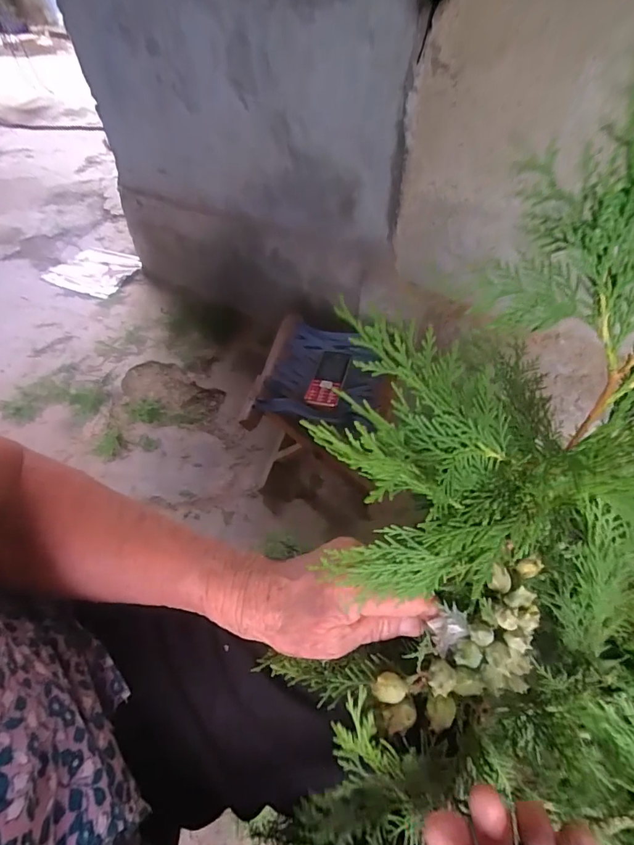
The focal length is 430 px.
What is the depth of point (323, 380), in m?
0.695
